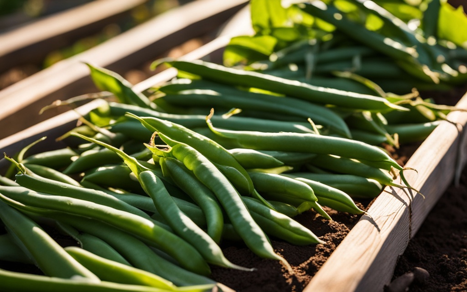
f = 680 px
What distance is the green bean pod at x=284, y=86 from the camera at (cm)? 39.0 centimetres
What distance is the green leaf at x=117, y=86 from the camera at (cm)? 40.1 centimetres
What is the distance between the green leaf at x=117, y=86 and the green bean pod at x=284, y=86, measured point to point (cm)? 9.8 centimetres
